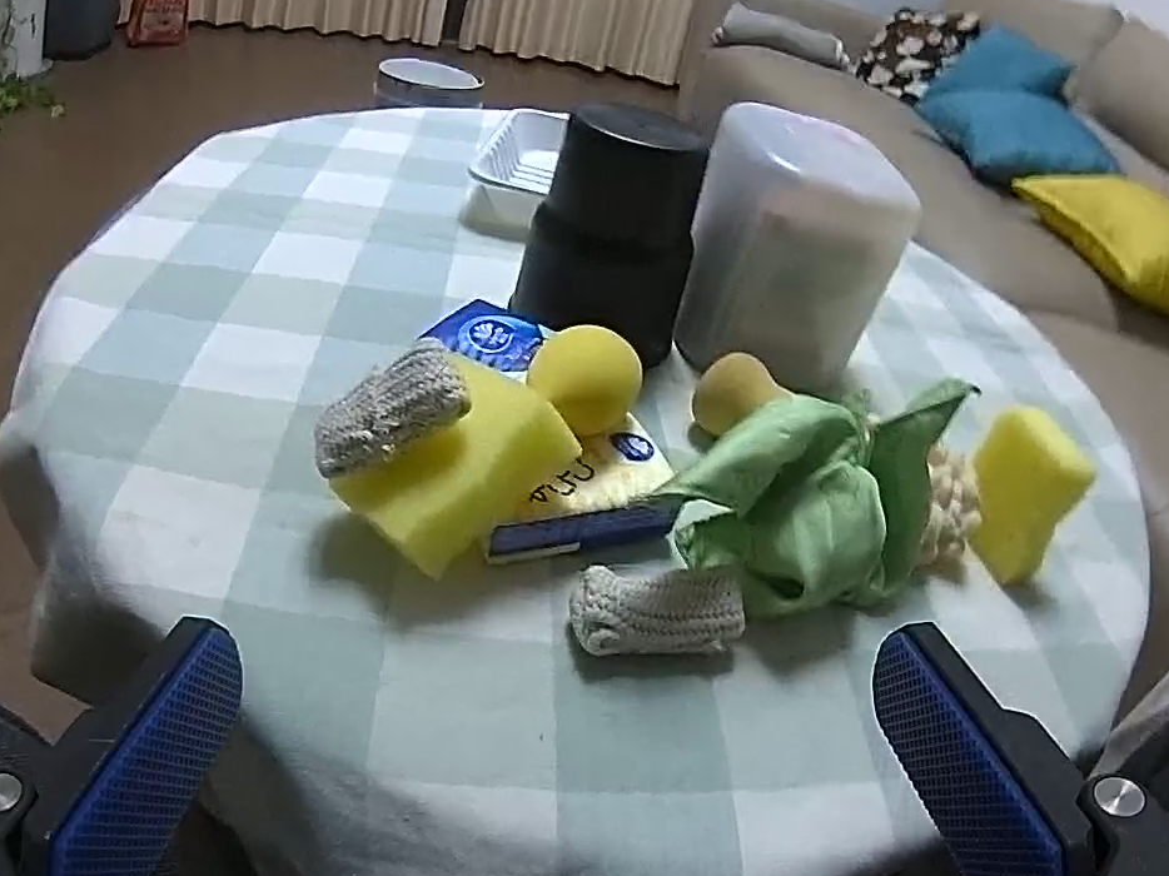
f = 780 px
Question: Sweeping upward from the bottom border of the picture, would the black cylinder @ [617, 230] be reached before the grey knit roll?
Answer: no

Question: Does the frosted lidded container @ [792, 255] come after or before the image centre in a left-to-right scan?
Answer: after

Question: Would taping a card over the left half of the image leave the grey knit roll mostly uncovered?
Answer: no

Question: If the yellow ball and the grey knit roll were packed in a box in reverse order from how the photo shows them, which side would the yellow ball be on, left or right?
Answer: left

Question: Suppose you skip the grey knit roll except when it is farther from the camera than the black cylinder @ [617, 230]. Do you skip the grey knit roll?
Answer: yes

